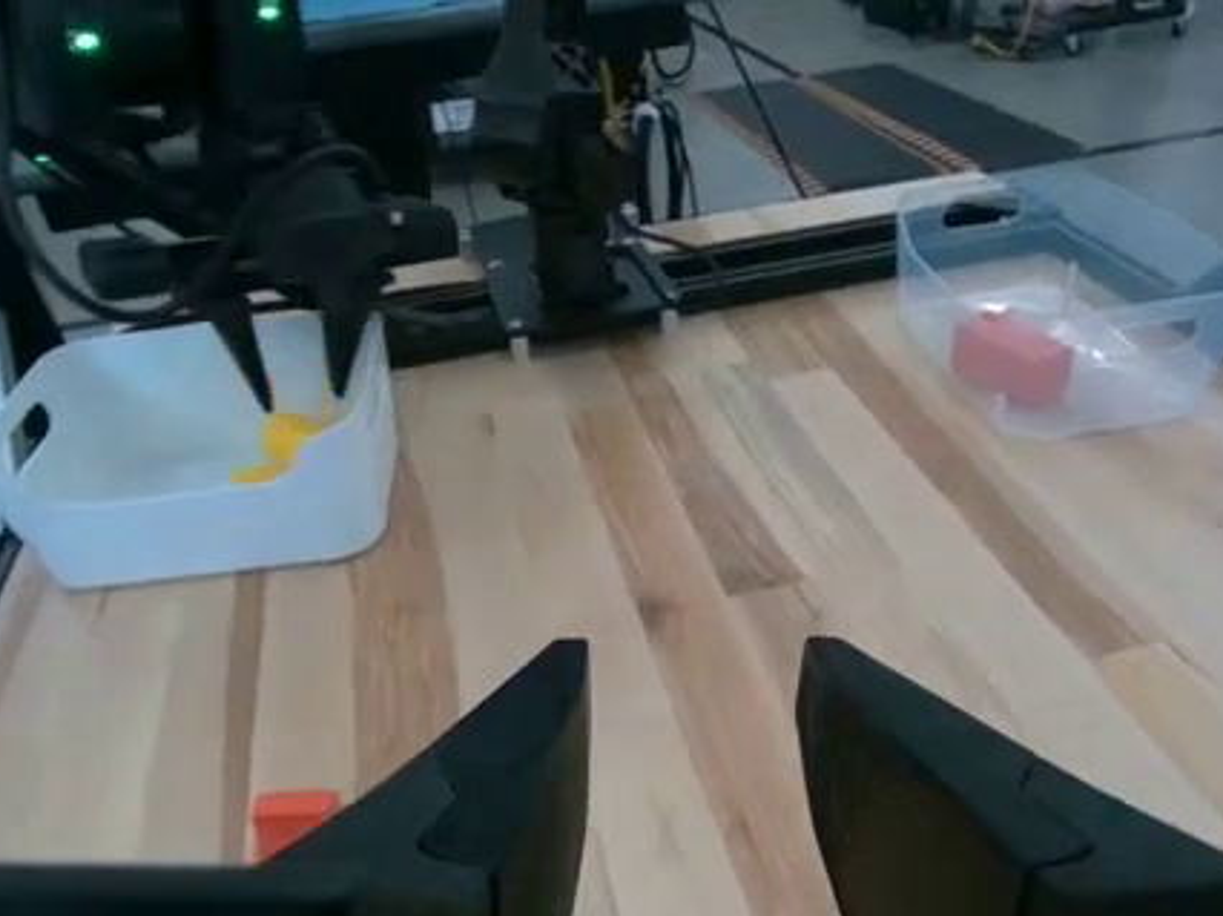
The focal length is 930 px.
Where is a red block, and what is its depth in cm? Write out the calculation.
Pixel: (1014, 360)
Opposite edges: (957, 335), (1065, 382)
Size in the image = √((1065 - 957)² + (382 - 335)²) = 118 px
Actual size ≈ 6.6 cm
Distance from the camera = focal length × actual size / size in the image = 930 × 6.6 / 118 = 52.0 cm
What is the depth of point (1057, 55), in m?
4.515
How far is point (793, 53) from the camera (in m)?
4.896
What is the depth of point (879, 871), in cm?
8.1
